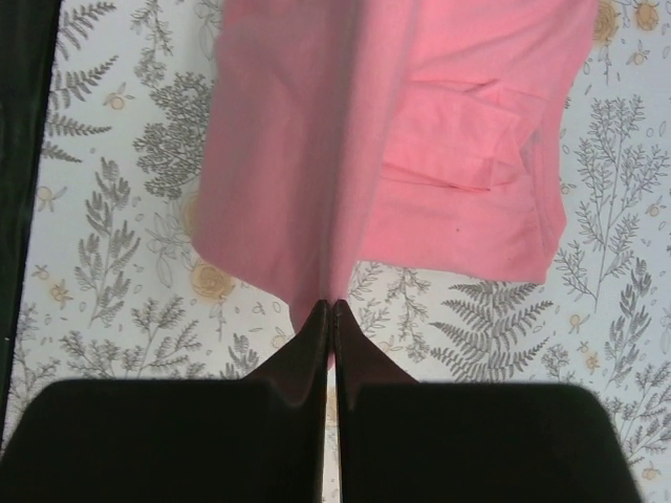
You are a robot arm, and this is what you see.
**If I'm looking through this camera, how far away is the spot at pixel 107,257 in centimetres? Number only.**
27

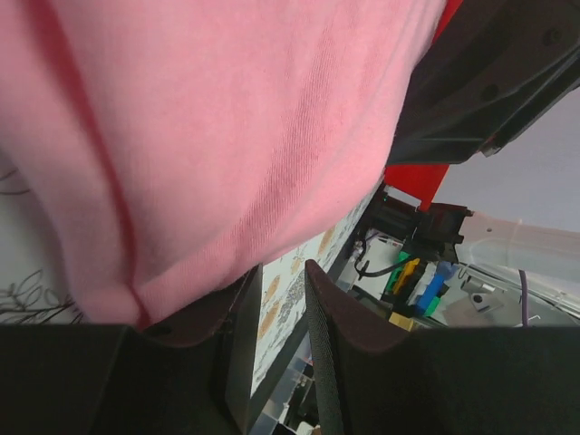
**If I'm looking through this camera, how far away is the spot at pixel 41,379 in centimetres? Number only.**
3

